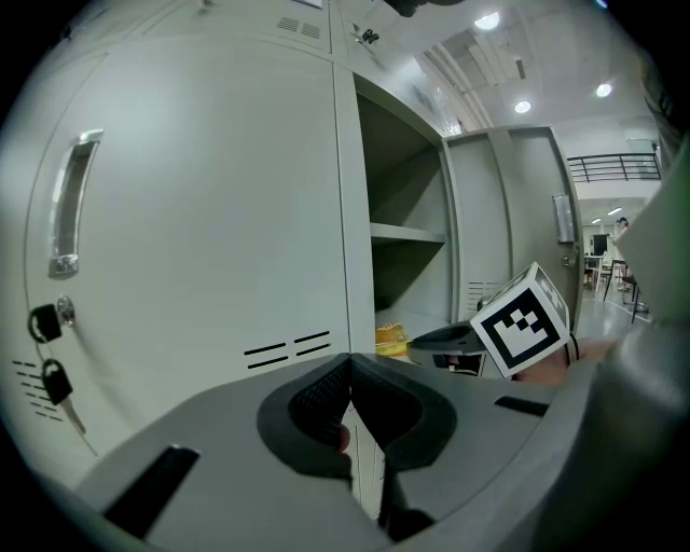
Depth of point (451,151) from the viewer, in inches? 10.3in.
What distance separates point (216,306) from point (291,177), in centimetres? 10.4cm.
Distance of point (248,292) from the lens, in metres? 0.096m.
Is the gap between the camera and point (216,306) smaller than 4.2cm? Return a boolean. False
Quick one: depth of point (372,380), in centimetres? 7.9cm.
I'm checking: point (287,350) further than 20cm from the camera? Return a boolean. False
